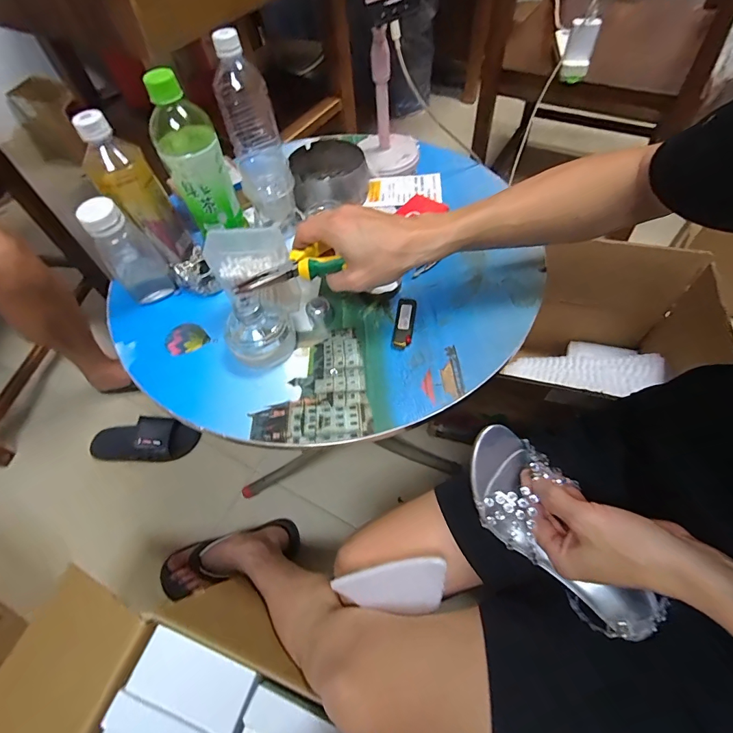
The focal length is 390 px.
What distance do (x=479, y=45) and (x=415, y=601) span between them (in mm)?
2089

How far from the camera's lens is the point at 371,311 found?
480 millimetres

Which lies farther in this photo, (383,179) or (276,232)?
(383,179)

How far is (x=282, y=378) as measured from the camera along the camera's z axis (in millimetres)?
437

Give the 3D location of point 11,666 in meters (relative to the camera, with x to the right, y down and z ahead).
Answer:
(-0.481, 0.407, 0.533)

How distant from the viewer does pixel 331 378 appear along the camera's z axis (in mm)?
431

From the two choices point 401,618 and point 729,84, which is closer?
point 401,618

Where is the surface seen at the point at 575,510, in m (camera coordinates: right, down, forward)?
(0.168, 0.116, 0.316)

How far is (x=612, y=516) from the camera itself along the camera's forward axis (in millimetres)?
307

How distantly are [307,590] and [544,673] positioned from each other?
288 millimetres

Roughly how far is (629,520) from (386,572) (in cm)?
23.6

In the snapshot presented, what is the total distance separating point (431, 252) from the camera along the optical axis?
1.264 ft

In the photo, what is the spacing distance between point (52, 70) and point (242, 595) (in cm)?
196.4

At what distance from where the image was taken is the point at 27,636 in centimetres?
56.6

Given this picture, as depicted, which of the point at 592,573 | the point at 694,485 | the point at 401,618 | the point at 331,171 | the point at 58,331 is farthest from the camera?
the point at 58,331

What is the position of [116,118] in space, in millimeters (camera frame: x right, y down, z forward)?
(-710, -704, 1114)

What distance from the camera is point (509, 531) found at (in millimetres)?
376

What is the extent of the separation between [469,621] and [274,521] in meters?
0.529

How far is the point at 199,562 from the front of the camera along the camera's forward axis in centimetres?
72.2

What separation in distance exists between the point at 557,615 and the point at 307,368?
0.376 m

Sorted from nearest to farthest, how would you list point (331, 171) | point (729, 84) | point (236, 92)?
point (236, 92)
point (331, 171)
point (729, 84)

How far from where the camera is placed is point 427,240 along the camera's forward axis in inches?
15.03

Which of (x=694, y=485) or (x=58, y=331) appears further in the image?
(x=58, y=331)
